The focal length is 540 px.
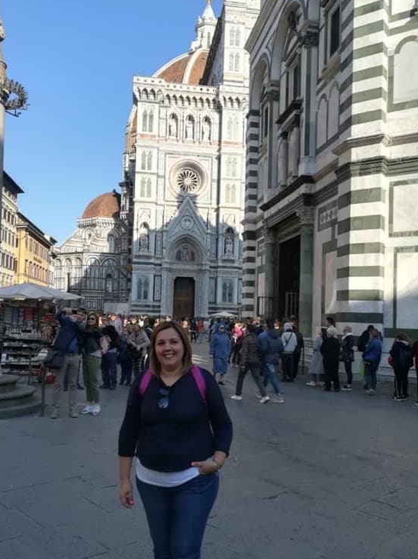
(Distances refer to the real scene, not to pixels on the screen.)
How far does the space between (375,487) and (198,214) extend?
5252 centimetres

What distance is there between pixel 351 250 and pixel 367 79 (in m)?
4.48

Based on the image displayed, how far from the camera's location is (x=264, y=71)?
24.4m

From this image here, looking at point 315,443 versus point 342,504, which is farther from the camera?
point 315,443

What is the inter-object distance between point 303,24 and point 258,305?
1097cm

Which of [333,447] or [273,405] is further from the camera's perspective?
[273,405]

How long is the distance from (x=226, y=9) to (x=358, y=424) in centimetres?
5689

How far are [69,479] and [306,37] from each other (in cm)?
1675

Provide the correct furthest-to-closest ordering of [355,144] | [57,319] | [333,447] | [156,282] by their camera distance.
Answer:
[156,282] > [355,144] > [57,319] > [333,447]

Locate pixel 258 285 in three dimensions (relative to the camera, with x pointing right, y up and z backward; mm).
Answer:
(2197, -254, -23878)

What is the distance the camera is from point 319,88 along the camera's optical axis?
17.7 metres

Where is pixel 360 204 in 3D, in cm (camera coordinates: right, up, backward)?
(388, 192, -1394)

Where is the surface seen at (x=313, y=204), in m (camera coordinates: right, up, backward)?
(3.39, 2.42, -17.58)

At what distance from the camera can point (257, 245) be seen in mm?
24825

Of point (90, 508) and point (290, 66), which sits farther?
point (290, 66)

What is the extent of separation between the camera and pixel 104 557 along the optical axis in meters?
3.72

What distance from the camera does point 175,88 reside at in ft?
187

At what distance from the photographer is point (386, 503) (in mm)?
4902

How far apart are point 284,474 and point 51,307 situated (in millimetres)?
18382

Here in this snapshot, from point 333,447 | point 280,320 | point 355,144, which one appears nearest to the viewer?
point 333,447

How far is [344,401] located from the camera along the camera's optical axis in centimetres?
1110

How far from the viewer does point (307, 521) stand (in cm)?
443

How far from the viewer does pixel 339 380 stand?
13271 mm
